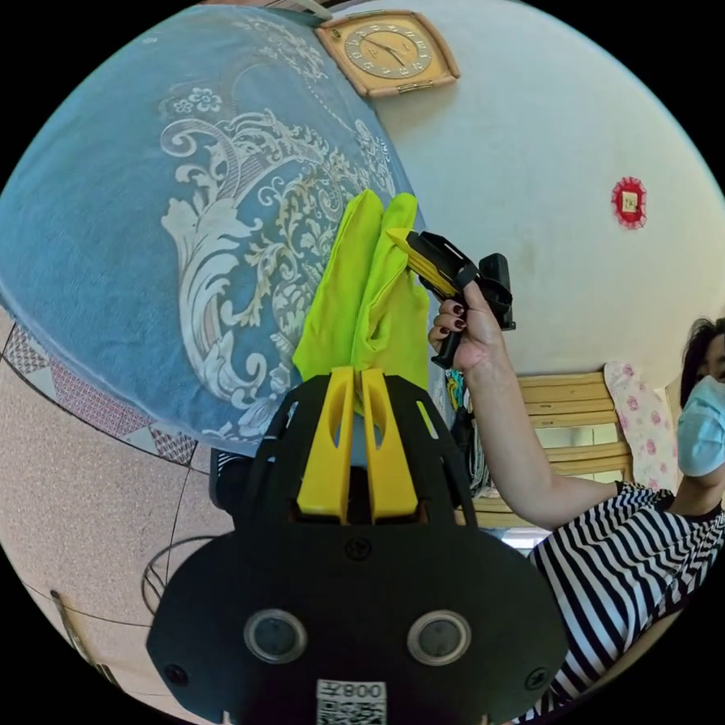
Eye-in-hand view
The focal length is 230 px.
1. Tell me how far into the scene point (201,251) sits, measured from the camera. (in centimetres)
11.4
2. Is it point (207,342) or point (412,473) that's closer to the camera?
point (412,473)
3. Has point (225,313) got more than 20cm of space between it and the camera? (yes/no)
No
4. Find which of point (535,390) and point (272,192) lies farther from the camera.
point (535,390)
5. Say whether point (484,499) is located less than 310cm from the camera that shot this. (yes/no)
Yes
